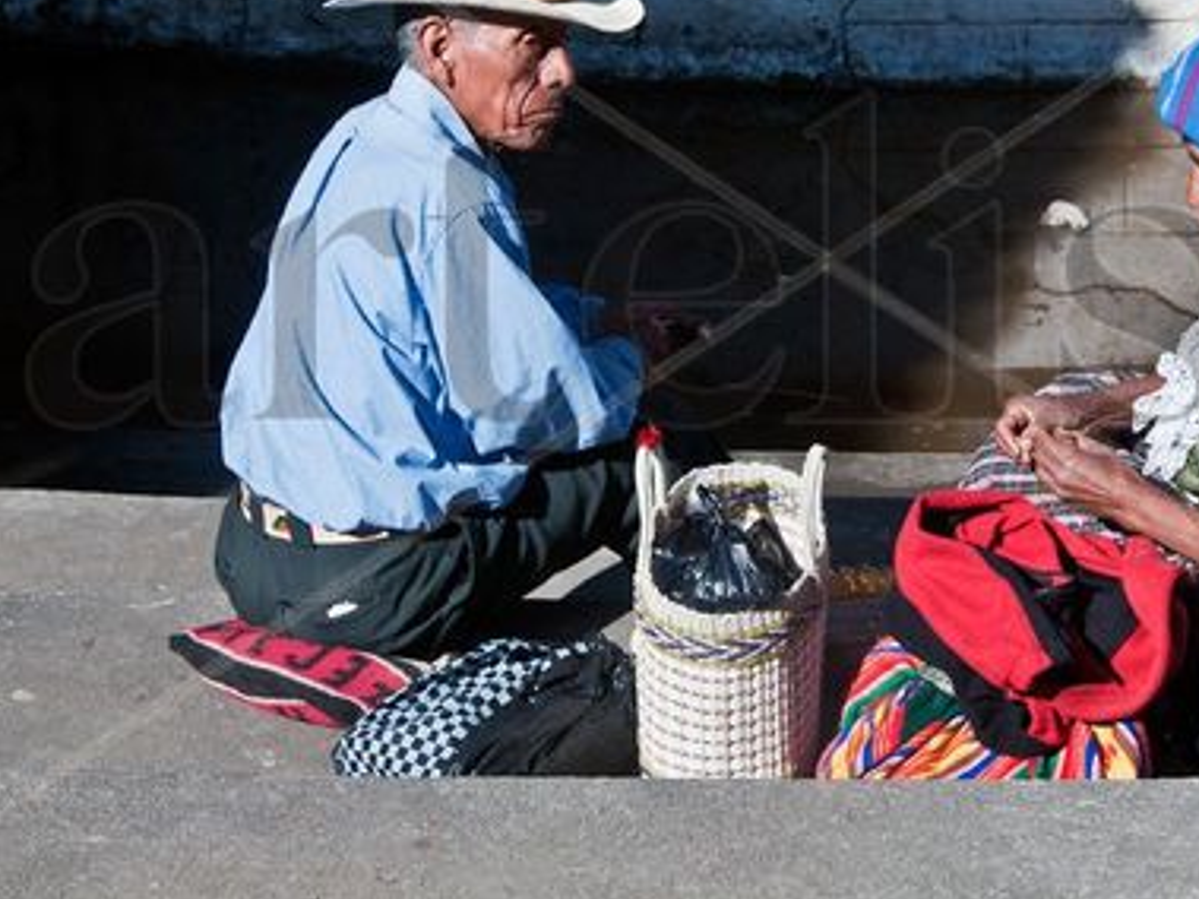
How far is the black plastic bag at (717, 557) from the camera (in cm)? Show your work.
Edges: (651, 567), (801, 568)
Actual size ≈ 20.7 cm
Size in pixels = √((801 - 651)² + (568 - 567)²) = 150 px
Focal length ≈ 2440 px
Distance from the camera = focal length × actual size / size in pixels = 2440 × 20.7 / 150 = 336.7 cm
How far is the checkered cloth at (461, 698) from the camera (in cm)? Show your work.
Edges: (355, 778), (598, 637)
Actual size ≈ 38.6 cm
Size in pixels = √((598 - 355)² + (778 - 637)²) = 281 px
Distance from the camera = focal length × actual size / size in pixels = 2440 × 38.6 / 281 = 335.2 cm
